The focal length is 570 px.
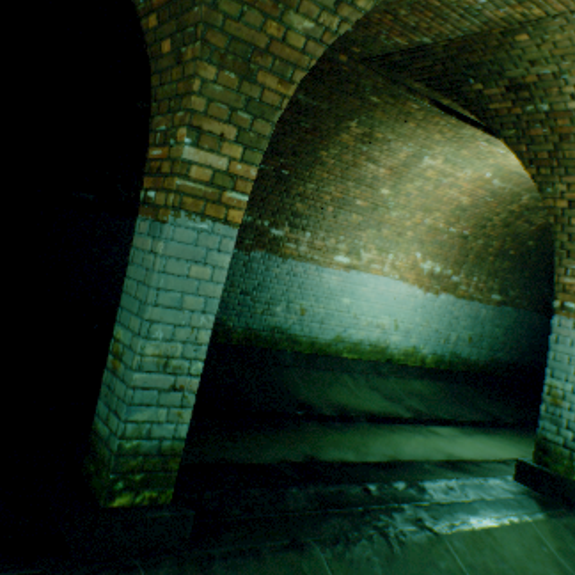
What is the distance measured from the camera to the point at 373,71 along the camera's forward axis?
6.96 meters

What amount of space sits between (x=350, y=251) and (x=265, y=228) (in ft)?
6.65

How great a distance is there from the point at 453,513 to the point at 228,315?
507 cm

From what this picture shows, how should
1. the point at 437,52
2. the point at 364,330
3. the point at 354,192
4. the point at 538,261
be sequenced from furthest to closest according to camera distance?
the point at 538,261, the point at 364,330, the point at 354,192, the point at 437,52

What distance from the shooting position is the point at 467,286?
1321cm

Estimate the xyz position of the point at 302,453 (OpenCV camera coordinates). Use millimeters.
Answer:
(145, 1938, 7387)

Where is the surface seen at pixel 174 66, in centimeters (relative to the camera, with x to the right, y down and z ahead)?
(-67, -132, 316)

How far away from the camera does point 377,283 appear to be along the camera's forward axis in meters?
11.5

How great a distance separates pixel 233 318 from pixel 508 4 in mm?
6274

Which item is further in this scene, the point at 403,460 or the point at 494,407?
the point at 494,407

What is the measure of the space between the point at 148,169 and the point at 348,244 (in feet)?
25.0

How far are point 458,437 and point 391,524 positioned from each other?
6.06 meters

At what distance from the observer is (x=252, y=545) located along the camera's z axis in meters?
3.79

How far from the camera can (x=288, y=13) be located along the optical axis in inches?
121

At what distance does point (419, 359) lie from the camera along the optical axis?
12638mm

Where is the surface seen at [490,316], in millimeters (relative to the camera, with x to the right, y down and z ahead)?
(4668, 532, 13934)

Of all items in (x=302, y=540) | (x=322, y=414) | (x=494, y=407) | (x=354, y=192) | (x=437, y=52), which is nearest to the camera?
(x=302, y=540)

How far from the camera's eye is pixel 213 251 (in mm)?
3337

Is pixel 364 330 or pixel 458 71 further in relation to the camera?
pixel 364 330

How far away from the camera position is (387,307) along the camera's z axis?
11.8 meters

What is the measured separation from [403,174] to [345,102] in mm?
2579

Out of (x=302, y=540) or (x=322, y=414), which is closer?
(x=302, y=540)

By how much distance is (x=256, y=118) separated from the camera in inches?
129
